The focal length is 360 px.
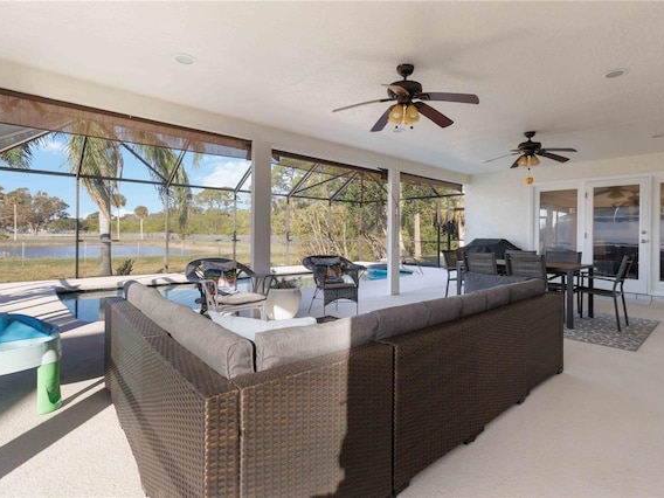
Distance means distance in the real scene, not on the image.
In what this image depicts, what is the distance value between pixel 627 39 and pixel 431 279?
606cm

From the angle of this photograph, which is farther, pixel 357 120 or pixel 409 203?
pixel 409 203

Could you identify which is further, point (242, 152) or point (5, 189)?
point (5, 189)

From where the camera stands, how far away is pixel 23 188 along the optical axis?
28.1 ft

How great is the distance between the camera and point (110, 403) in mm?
2302

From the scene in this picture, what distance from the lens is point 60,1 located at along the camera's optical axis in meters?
2.20

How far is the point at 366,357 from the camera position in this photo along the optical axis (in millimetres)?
1324

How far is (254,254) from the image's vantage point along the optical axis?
4.51 meters

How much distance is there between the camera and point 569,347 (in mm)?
3296

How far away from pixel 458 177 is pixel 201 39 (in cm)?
644

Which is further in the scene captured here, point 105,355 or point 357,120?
point 357,120

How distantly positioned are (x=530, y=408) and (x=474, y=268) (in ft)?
7.62

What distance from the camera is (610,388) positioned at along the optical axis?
242cm

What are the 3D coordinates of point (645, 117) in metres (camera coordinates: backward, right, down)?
(-4.00, 3.63, -1.52)

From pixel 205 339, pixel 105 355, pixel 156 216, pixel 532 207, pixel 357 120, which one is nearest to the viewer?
pixel 205 339

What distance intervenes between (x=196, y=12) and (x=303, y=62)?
866 millimetres

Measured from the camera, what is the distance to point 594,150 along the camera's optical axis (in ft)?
18.2

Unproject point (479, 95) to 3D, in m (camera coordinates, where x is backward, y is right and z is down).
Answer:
(-3.45, 1.45, -1.50)

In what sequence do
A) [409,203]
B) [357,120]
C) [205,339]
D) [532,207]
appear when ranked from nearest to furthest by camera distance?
[205,339]
[357,120]
[532,207]
[409,203]

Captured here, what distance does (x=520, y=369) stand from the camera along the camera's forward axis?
218 cm

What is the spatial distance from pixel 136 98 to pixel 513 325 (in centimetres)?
395

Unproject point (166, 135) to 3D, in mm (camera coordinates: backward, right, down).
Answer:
(-4075, -1822, -1262)

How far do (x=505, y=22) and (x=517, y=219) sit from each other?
231 inches
